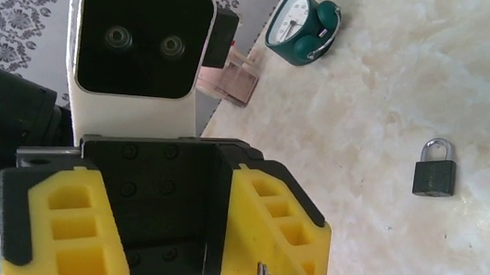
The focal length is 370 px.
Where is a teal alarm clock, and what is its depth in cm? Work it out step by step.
Location: (304, 27)
Endpoints: (288, 61), (315, 1)
Size in the image = √((315 - 288)² + (61 - 1)²) = 66 px
True size ≈ 8.2 cm
Depth = focal length × true size / size in the image = 370 × 8.2 / 66 = 46.0 cm
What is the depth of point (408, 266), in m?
0.30
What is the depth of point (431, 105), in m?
0.34
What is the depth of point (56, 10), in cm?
57.5
